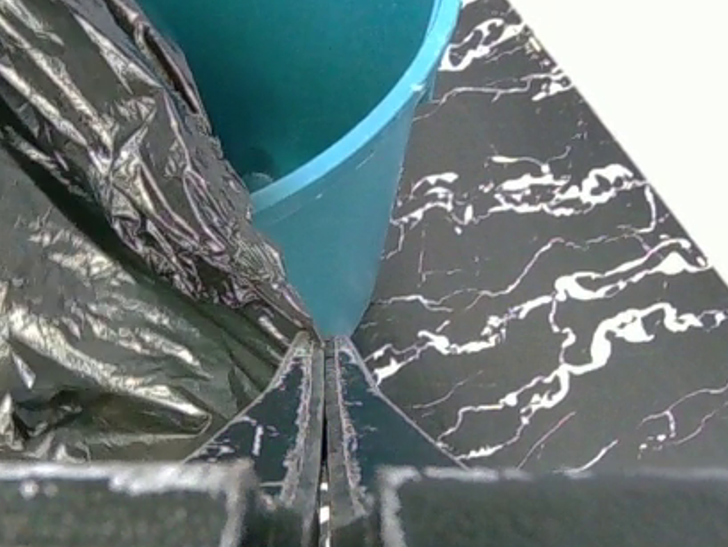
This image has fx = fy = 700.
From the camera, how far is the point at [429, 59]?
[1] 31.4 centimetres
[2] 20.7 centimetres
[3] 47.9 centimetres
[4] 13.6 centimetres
[2] 20.7 centimetres
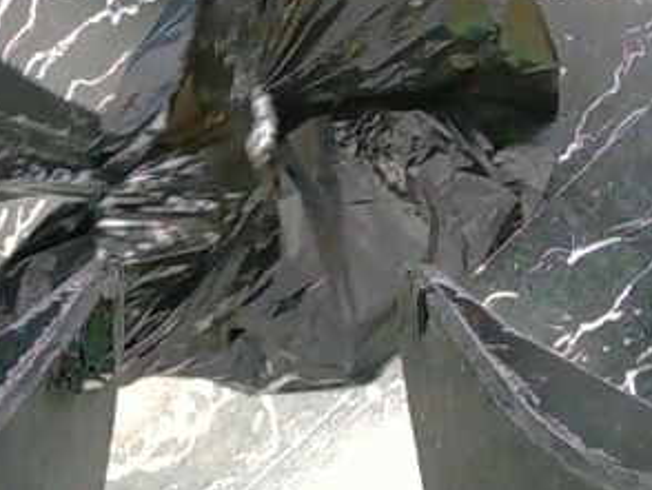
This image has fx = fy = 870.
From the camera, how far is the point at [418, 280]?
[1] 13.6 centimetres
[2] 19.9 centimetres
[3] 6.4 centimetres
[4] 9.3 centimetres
[1] 13.6 centimetres
